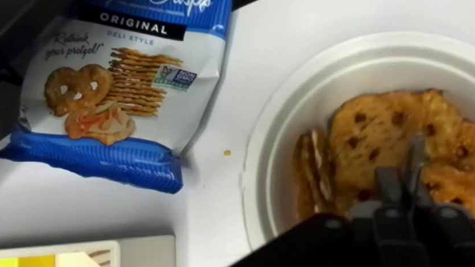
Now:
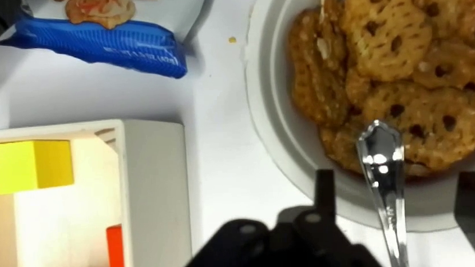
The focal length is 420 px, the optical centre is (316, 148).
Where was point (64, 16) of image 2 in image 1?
[63, 131]
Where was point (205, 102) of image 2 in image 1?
[198, 213]
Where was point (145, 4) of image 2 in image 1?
[144, 122]
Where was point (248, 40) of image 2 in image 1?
[247, 163]
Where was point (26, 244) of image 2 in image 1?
out of view
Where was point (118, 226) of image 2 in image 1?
out of view
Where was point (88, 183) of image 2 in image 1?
out of view
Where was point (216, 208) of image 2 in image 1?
out of view
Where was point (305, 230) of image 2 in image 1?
on the gripper
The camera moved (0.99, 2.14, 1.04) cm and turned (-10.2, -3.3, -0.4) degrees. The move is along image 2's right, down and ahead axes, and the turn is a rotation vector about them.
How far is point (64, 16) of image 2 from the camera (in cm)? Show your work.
Match in image 1: (63, 131)
Lens distortion: small
Without the rotation = (63, 131) rotated by (10.2, 3.3, 0.4) degrees = (90, 55)
Shift in y = 55 - 16 = 39 px
Pixels from centre = 55 - 148 = -93 px
Depth = (focal length * move down - pixels from centre * move ahead) / shift = (420 * 2.14 - (-93) * 1.04) / 39 = (898.8 - (-96.72)) / 39 = 995.52 / 39 = 25.5 cm
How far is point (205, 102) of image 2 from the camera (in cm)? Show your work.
Match in image 1: (198, 213)
Lens distortion: small
Without the rotation = (198, 213) rotated by (10.2, 3.3, 0.4) degrees = (225, 137)
Shift in y = 137 - 102 = 35 px
Pixels from centre = 137 - 148 = -11 px
Depth = (focal length * move down - pixels from centre * move ahead) / shift = (420 * 2.14 - (-11) * 1.04) / 35 = (898.8 - (-11.44)) / 35 = 910.24 / 35 = 26.0 cm
